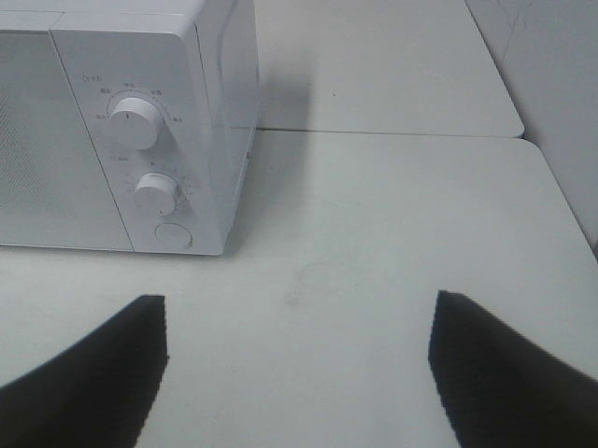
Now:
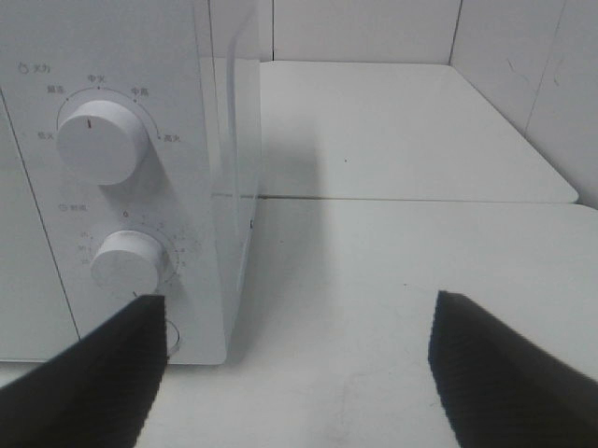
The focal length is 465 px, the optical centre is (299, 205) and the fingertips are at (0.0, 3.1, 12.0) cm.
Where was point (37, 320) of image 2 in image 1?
[100, 223]
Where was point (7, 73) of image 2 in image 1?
[75, 80]
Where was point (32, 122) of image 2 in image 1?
[92, 108]
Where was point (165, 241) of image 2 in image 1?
[178, 179]
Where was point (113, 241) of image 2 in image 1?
[146, 180]
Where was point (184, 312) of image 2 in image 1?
[194, 222]
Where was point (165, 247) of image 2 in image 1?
[179, 183]
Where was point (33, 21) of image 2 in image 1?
[89, 52]
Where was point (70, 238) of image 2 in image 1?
[119, 176]
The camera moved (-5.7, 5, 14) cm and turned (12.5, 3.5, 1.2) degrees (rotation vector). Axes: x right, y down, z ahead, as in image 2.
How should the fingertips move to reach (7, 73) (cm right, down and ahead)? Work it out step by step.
In image 1: (75, 80)
Lens distortion: small
With the camera's turn undone = (75, 80) rotated by (-12.5, -3.5, -1.2) degrees = (45, 187)
Parallax in y = 187 − 73 = 114 px
Pixels from centre = 187 − 205 = -18 px
Depth = (focal length × move down − pixels from centre × move ahead) ÷ parallax = (465 × 5 − (-18) × 14) ÷ 114 = (2325 − (-252)) ÷ 114 = 2577 ÷ 114 = 22.6 cm
Right of the camera ≈ -14.1 cm
Down from the camera ≈ -6.3 cm
From the fingertips = (right, down, depth) − fingertips = (-14.1, -6.3, 22.6) − (0.0, 3.1, 12.0) = (-14.1, -9.4, 10.6) cm
If I closed now, would that point be between the fingertips? no
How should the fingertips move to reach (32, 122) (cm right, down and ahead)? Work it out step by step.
In image 1: (92, 108)
Lens distortion: small
With the camera's turn undone = (92, 108) rotated by (-12.5, -3.5, -1.2) degrees = (61, 214)
Parallax in y = 214 − 122 = 92 px
Pixels from centre = 214 − 205 = 9 px
Depth = (focal length × move down − pixels from centre × move ahead) ÷ parallax = (465 × 5 − 9 × 14) ÷ 92 = (2325 − 126) ÷ 92 = 2199 ÷ 92 = 23.9 cm
Right of the camera ≈ -13.6 cm
Down from the camera ≈ -4.2 cm
From the fingertips = (right, down, depth) − fingertips = (-13.6, -4.2, 23.9) − (0.0, 3.1, 12.0) = (-13.6, -7.3, 11.9) cm
If I closed now, would that point be between the fingertips? no
